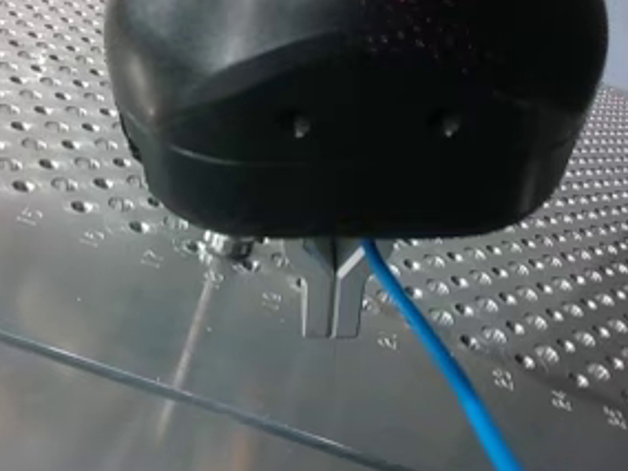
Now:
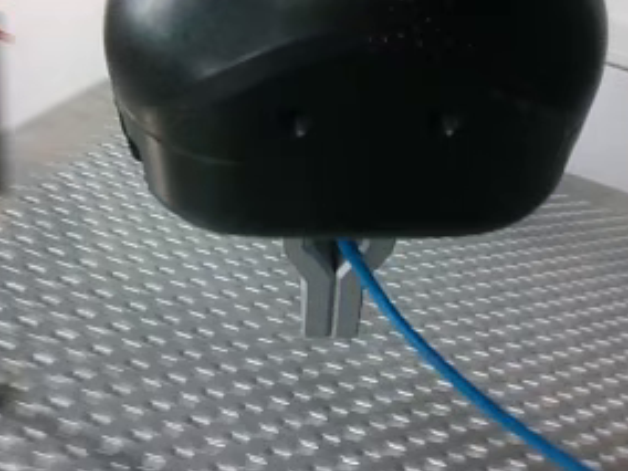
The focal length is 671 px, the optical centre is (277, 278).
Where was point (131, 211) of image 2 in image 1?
out of view
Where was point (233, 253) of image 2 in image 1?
out of view
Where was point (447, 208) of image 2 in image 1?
on the gripper
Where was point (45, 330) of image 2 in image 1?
out of view
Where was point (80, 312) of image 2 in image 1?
out of view
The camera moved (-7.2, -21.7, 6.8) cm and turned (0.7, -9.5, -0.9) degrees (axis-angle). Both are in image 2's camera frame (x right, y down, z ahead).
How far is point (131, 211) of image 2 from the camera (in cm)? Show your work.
Match in image 1: out of view, so can't triangulate
Estimated depth ≈ 44.5 cm
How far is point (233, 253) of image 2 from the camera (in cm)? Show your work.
Match in image 1: out of view, so can't triangulate
Estimated depth ≈ 43.2 cm
